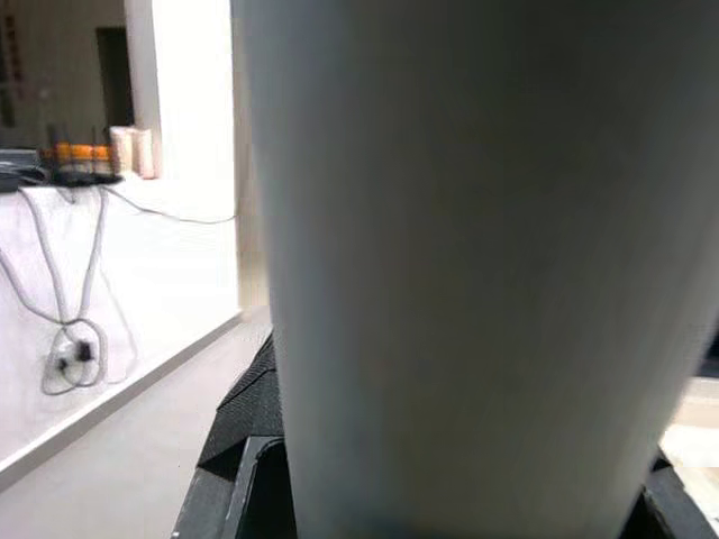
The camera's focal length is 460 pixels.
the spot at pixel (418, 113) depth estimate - 44 millimetres
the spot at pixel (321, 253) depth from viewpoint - 52 millimetres
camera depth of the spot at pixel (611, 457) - 57 millimetres
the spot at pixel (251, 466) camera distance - 62 millimetres
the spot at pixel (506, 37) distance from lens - 39 millimetres
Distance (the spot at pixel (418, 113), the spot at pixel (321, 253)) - 19 millimetres
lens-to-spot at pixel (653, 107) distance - 42 millimetres
